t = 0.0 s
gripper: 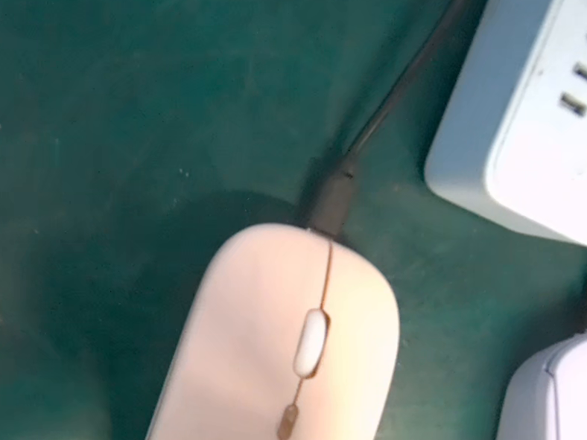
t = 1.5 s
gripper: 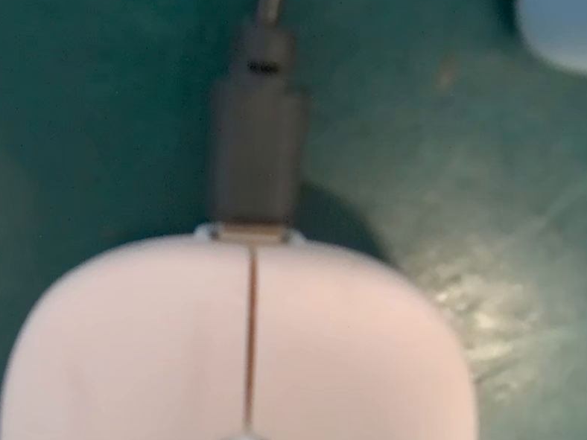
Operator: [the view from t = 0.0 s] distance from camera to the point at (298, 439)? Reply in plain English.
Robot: The z-distance from the camera to the point at (298, 439) is 12 centimetres.
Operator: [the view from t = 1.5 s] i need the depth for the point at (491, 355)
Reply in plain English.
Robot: The camera's distance to the point at (491, 355) comes out to 7 centimetres.
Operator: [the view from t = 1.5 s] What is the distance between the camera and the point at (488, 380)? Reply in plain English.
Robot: The point at (488, 380) sits 7 centimetres from the camera.
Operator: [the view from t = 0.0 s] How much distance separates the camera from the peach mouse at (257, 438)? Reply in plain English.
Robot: From the lens, the peach mouse at (257, 438) is about 11 centimetres away.
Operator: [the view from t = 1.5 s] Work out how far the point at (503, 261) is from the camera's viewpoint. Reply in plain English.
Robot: From the lens, the point at (503, 261) is about 7 centimetres away.
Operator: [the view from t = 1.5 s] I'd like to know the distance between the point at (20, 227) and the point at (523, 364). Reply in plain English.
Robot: The point at (20, 227) and the point at (523, 364) sit about 7 centimetres from each other.
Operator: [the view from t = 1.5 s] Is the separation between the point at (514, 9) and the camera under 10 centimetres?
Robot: Yes.
